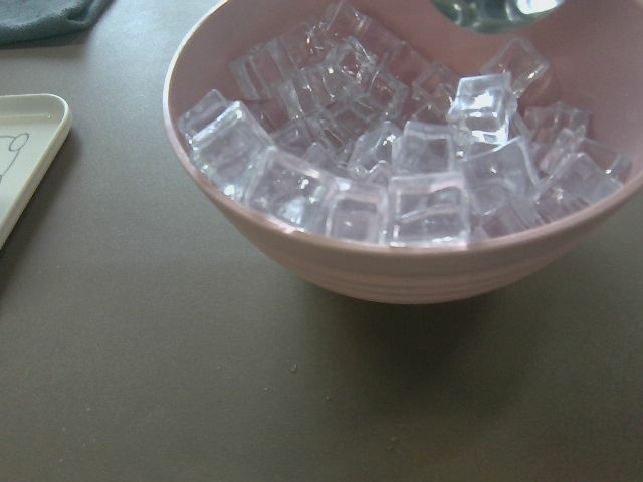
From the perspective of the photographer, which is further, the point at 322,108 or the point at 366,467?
the point at 322,108

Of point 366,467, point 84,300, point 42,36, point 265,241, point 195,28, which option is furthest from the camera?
point 42,36

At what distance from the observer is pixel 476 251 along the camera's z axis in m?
0.13

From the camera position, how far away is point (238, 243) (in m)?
0.26

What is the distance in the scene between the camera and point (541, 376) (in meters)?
0.20

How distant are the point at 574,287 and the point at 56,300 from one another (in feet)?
0.87

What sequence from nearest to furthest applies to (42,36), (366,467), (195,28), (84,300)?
(366,467) → (195,28) → (84,300) → (42,36)

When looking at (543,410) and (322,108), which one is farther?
(322,108)

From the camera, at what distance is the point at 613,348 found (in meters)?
0.20

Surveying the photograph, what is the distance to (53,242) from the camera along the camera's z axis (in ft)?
0.90

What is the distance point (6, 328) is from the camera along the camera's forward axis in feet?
0.80

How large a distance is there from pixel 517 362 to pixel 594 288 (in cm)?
5.6

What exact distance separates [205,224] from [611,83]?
0.701ft

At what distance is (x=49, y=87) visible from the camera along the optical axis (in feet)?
1.21

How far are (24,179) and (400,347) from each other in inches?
10.33

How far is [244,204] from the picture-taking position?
5.76 inches

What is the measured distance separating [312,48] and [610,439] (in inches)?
8.85

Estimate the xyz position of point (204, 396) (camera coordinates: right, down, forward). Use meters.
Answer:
(-0.053, 0.069, 0.212)

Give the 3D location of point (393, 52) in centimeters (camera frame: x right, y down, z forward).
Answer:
(4.0, -10.6, 25.9)

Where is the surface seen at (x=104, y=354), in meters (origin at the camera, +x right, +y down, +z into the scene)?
(-0.106, 0.055, 0.229)

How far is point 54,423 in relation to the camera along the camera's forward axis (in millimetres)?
211

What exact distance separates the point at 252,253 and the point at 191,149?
3.72 inches

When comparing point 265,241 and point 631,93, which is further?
point 631,93
